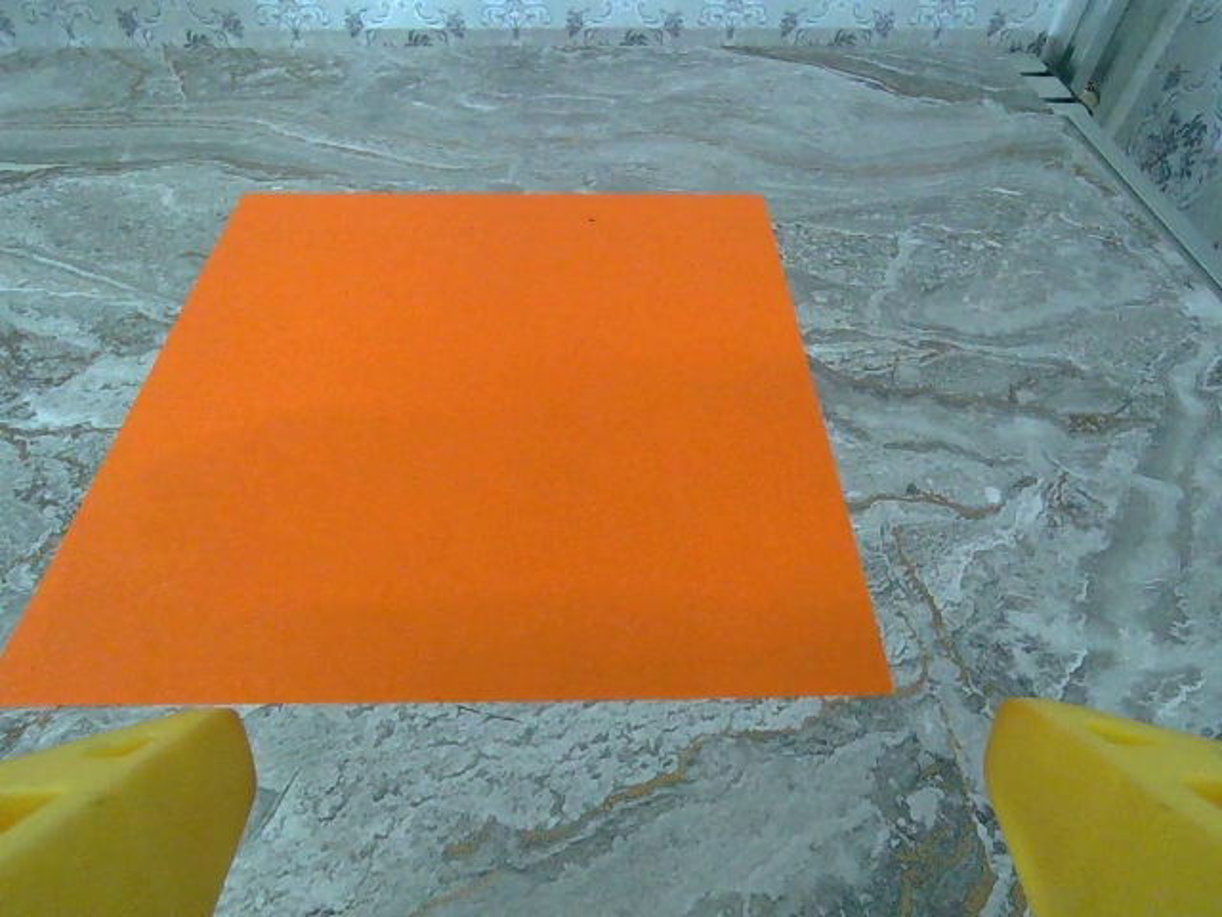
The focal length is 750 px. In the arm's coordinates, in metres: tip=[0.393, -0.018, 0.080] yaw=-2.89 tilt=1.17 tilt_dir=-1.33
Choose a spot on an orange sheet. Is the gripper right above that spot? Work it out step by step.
Orange sheet: at (485, 447)
Going straight down, the gripper lands at: (616, 867)
Offset right in the image ≈ -0.035 m
Offset up in the image ≈ 0.102 m
Image right, in the arm's axes = (cos(yaw), sin(yaw)) = (cos(-2.89), sin(-2.89)) = (-0.969, -0.249)
Image up, in the arm's axes = (-sin(yaw), cos(yaw)) = (0.249, -0.969)
Move = offset right * image right + offset up * image up = -0.035 * (-0.969, -0.249) + 0.102 * (0.249, -0.969) = (0.059, -0.090) m
Target = tip + move = (0.393, -0.018) + (0.059, -0.090) = (0.452, -0.108) m
Distance to move = sqrt(0.059^2 + (-0.090)^2) = 0.108 m
Lined up (within 0.02 m)? 0.108 >= 0.02, so no
